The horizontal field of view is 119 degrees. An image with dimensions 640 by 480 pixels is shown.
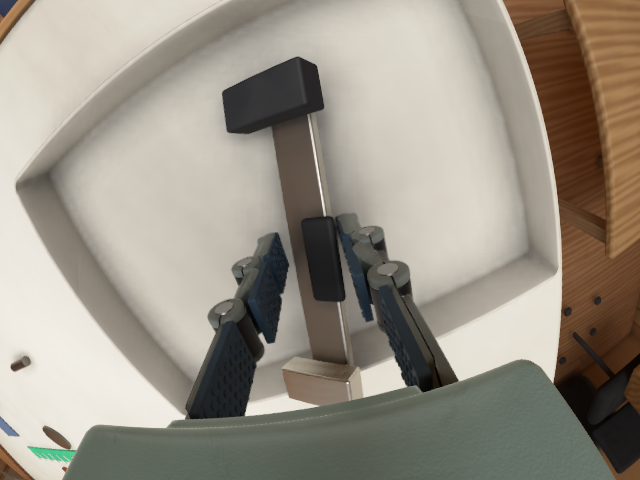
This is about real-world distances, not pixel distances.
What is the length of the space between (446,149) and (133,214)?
0.24 m

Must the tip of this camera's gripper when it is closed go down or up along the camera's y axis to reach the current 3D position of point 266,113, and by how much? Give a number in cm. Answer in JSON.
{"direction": "up", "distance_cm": 7.6}

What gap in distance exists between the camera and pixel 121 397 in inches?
12.05

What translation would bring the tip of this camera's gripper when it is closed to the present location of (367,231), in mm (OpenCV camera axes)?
(28, -13, -23)

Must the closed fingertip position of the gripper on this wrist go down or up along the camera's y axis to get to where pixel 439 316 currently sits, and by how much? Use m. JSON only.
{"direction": "down", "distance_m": 0.051}

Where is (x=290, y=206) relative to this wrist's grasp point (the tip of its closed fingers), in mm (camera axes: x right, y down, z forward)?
(-14, -30, 20)

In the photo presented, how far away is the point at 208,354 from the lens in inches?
3.65

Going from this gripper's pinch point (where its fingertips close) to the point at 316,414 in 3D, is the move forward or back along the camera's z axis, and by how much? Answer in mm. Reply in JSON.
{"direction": "back", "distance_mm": 120}

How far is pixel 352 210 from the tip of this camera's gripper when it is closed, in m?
0.06

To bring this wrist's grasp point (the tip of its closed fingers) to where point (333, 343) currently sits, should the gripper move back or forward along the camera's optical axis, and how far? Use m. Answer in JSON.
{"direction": "forward", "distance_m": 0.028}

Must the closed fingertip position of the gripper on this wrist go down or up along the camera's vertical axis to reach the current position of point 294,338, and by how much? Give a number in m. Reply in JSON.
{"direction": "down", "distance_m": 0.077}

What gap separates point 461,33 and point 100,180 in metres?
0.29

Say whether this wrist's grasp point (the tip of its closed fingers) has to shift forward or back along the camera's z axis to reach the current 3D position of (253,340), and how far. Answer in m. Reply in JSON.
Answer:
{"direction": "back", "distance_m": 0.052}

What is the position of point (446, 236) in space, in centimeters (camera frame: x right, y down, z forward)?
(9.9, -0.3, 22.9)

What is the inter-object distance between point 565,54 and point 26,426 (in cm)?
203.7

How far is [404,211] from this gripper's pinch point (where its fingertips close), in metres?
0.09

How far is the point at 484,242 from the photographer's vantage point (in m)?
0.23

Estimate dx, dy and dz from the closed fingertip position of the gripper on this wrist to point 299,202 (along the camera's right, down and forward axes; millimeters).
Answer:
(-8, -32, 16)

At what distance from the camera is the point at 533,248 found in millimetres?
225

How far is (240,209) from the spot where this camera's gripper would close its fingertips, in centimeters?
7.6
